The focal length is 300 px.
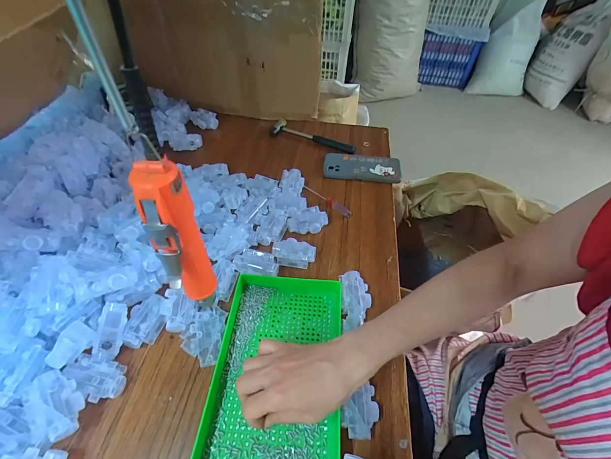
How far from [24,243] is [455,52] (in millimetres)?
2283

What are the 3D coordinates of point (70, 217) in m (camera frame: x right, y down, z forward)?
(-0.350, -0.018, 0.449)

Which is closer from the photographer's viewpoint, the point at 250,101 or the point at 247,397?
the point at 247,397

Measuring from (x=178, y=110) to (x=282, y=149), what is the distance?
259 millimetres

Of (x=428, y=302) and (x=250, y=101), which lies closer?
(x=428, y=302)

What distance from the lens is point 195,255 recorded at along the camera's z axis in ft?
0.90

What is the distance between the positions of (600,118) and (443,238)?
4.954ft

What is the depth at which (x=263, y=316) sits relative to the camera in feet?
1.38

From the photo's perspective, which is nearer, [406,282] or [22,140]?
[22,140]

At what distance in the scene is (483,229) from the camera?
862 millimetres

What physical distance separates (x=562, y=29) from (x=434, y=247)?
1.66m

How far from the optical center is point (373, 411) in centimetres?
34.8

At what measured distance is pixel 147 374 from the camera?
383 mm

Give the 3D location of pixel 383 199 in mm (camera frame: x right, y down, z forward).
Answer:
(154, -59, 592)

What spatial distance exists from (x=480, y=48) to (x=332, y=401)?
2270 millimetres

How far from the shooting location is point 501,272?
32.2 centimetres

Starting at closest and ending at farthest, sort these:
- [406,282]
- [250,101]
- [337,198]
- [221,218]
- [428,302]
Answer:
[428,302] → [221,218] → [337,198] → [250,101] → [406,282]

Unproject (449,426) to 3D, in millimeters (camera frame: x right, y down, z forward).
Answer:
(201, 275, 421)

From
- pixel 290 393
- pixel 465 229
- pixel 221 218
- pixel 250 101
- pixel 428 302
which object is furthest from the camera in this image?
pixel 465 229

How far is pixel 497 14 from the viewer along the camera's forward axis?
1.66 metres

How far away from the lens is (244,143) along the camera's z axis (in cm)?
74.6

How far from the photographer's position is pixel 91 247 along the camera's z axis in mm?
424

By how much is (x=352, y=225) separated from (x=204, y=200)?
0.27 m
